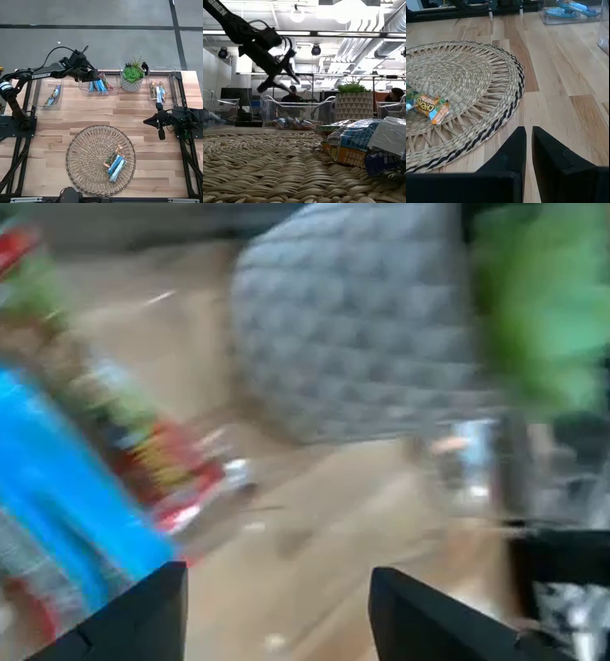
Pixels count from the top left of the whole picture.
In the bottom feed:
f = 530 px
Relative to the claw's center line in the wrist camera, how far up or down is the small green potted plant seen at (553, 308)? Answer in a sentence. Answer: In the gripper frame, the vertical correction needed to align with the small green potted plant seen at (553, 308) is 2.2in up.
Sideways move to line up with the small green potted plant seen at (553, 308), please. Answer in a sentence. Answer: Taken left-right from the claw, the small green potted plant seen at (553, 308) is located 4.2in right.
